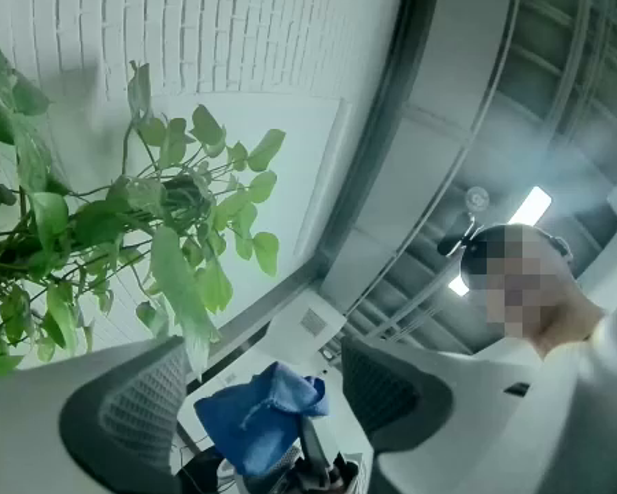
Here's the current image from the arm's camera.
Operator: Please tell me whether pixel (310, 297) or pixel (381, 168) is farther from the camera.
Robot: pixel (310, 297)
Operator: Is pixel (311, 367) more distant from the camera than 9 m? Reply YES or NO.
Robot: NO
Operator: quick check: pixel (399, 220) or pixel (162, 113) closer to cam?
Robot: pixel (162, 113)
Operator: the depth at pixel (384, 56)? Report lengths in m.
Robot: 1.51 m
Operator: Could you estimate how far pixel (398, 117) is from the camera? Report lengths in m.
Robot: 1.62 m
